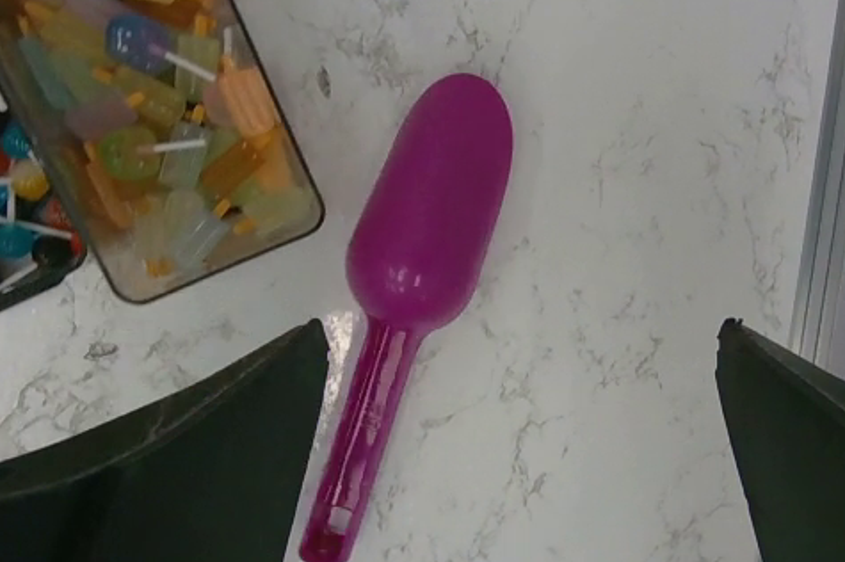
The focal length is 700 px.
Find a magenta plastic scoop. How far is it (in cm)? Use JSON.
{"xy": [420, 239], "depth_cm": 27.4}
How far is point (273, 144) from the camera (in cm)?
29.6
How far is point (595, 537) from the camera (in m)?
0.379
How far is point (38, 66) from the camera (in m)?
0.264
